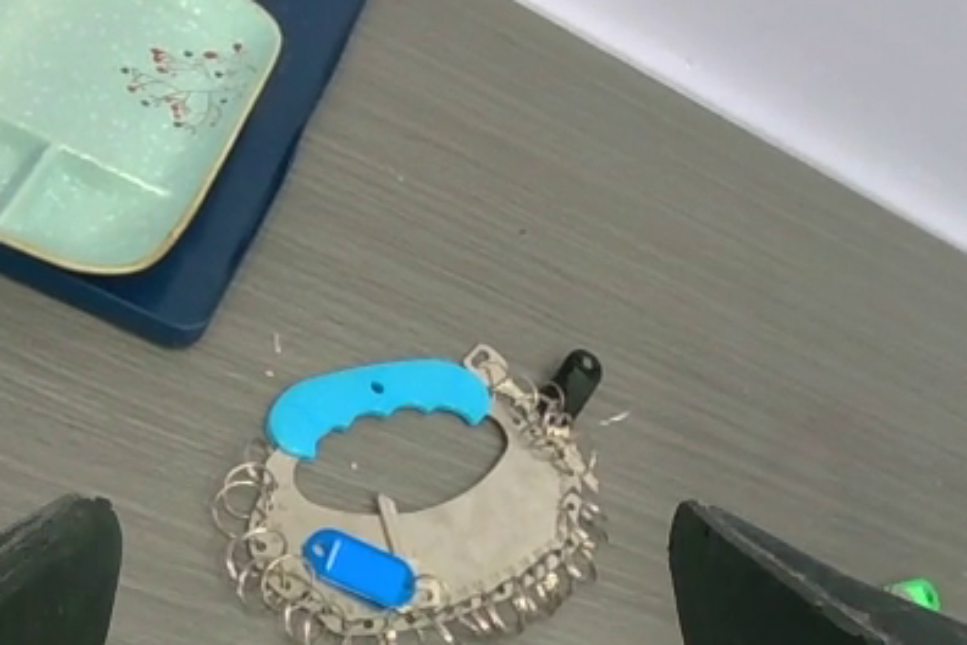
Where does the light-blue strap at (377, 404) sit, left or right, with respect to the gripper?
left

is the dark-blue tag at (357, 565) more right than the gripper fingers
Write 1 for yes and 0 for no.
0

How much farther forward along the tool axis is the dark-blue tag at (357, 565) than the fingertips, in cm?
11.7 centimetres

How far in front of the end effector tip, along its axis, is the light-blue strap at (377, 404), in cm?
19.7 centimetres

